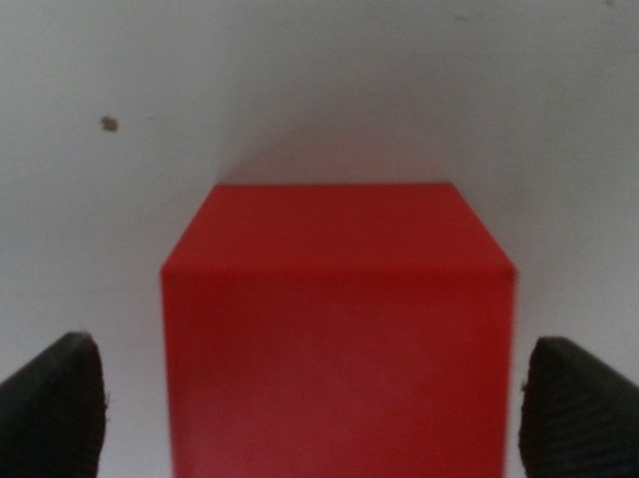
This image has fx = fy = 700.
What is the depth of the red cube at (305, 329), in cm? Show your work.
Actual size ≈ 5.2 cm
Edge pixels: (164, 329), (513, 329)
Apparent size = 513 - 164 = 349 px
Distance from the camera = focal length × actual size / apparent size = 700 × 5.2 / 349 = 10.4 cm
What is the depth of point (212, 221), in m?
0.123
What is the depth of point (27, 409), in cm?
9.0
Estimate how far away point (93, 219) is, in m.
0.146
